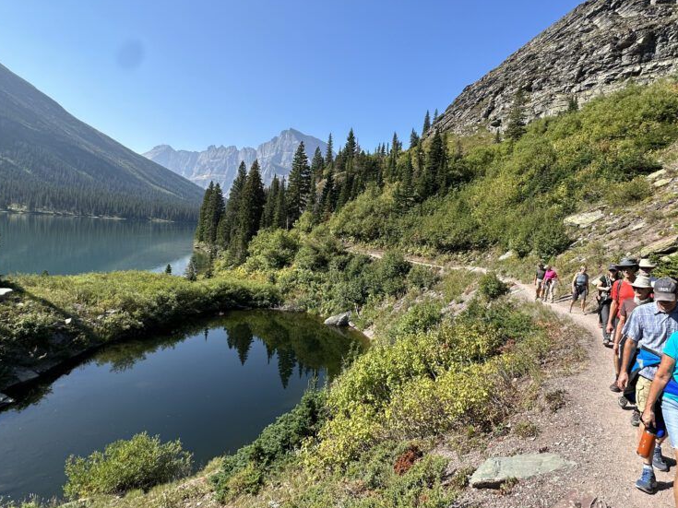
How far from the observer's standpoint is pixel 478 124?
205 ft

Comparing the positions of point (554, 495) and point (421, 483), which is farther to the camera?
point (421, 483)

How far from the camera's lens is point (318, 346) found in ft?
86.2

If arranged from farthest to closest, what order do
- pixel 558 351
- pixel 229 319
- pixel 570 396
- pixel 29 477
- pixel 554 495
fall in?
pixel 229 319 > pixel 29 477 > pixel 558 351 > pixel 570 396 > pixel 554 495

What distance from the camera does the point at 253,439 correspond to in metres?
15.0

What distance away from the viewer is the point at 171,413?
17.6m

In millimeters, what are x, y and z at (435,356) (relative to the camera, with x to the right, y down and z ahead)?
(3093, 3168, 11220)

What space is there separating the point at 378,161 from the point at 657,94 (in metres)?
42.2

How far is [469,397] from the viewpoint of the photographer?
24.5ft

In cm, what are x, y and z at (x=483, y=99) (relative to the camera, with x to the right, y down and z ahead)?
(2825, -3000, 6654)

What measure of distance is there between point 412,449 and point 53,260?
82179 millimetres

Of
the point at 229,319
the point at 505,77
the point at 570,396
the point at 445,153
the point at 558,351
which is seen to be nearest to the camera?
the point at 570,396

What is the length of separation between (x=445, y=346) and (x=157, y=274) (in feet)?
126

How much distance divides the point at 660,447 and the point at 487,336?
6758 mm

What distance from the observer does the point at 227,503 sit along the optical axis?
8.99 m

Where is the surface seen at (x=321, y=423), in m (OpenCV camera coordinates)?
(-0.44, 5.08, 11.27)

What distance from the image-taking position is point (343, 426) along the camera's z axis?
8714 mm

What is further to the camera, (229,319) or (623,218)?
(229,319)

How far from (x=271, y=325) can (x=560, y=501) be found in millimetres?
29115

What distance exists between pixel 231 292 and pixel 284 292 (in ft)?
17.2

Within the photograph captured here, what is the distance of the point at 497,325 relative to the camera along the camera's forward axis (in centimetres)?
1267

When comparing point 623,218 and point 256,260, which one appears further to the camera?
point 256,260

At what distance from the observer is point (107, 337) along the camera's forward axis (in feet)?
86.0
